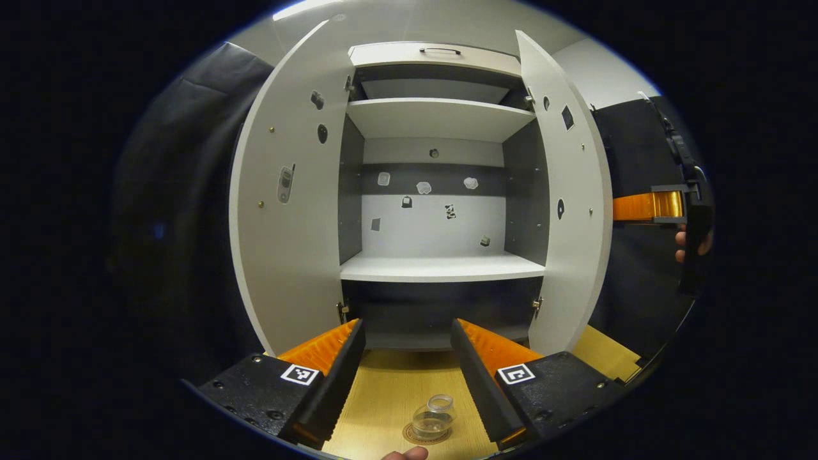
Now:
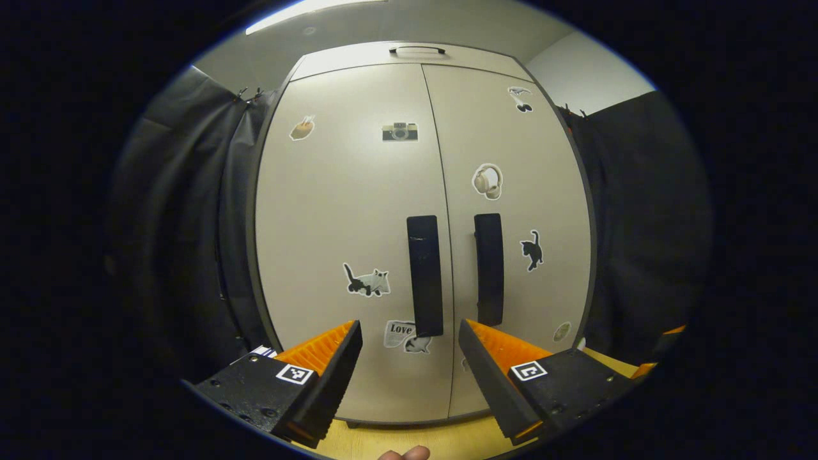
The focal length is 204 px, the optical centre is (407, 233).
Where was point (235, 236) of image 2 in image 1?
hidden
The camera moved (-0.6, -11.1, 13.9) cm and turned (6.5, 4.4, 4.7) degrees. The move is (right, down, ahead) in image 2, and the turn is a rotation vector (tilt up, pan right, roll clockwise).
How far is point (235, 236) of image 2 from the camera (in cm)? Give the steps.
Match in image 1: hidden, so can't triangulate
Depth ~ 47.7 cm
